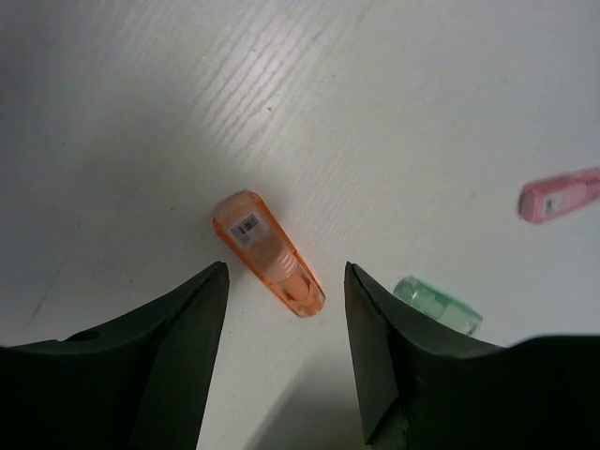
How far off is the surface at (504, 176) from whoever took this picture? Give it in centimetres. About 24.3 centimetres from the camera.
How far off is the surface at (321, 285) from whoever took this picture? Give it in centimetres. About 22.0 centimetres from the camera.
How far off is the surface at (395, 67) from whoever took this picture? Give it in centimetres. About 18.5 centimetres from the camera.
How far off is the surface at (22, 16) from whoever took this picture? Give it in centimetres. About 12.7 centimetres from the camera.
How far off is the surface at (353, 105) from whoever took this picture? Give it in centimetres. About 18.5 centimetres from the camera.
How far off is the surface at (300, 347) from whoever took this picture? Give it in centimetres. About 23.2 centimetres from the camera.
